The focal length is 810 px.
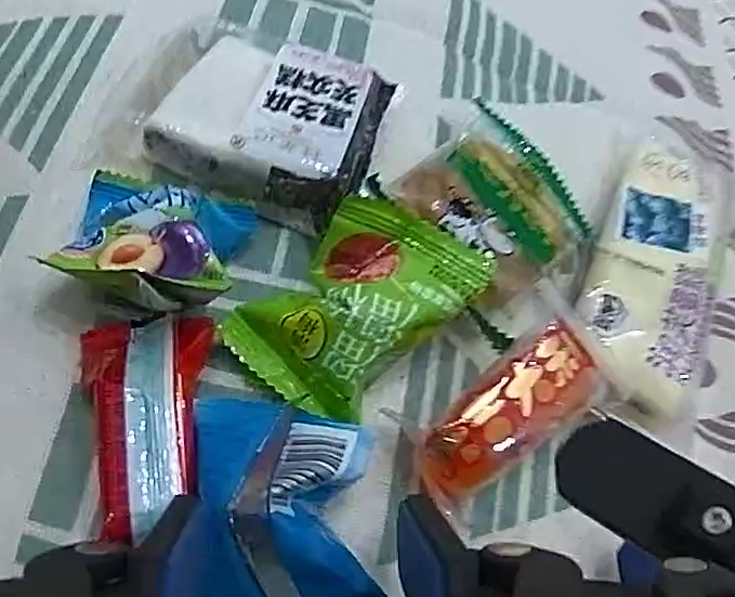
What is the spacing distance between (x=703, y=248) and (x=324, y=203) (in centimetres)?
12.7

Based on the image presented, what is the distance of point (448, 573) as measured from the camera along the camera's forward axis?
4.05 inches

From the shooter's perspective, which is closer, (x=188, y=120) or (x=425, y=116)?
(x=188, y=120)

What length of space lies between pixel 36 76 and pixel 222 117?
0.065m

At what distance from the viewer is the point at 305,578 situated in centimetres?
16.0

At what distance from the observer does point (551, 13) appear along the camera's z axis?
13.22 inches

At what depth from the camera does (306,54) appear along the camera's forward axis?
0.771 feet

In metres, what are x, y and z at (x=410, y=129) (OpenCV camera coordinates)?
(0.015, -0.057, 0.269)

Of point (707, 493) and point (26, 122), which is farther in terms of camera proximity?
point (26, 122)

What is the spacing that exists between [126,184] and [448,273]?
9.2cm

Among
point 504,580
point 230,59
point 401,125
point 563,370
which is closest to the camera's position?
point 504,580

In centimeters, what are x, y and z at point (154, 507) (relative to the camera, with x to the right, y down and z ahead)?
(-4.6, 4.5, 16.5)

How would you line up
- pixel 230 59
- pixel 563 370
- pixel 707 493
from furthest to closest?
pixel 230 59
pixel 563 370
pixel 707 493

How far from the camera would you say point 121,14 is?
25.4 centimetres

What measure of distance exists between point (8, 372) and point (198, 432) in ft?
0.167

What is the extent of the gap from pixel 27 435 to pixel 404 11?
8.43 inches

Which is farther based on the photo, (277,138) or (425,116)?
(425,116)

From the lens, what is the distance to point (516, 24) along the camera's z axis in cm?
32.3

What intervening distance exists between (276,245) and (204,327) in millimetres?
42

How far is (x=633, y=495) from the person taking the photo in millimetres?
144

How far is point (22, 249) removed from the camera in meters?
0.199

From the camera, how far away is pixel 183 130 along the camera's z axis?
0.217 m

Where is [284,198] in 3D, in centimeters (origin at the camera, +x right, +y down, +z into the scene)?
(-2.3, -2.8, 22.1)
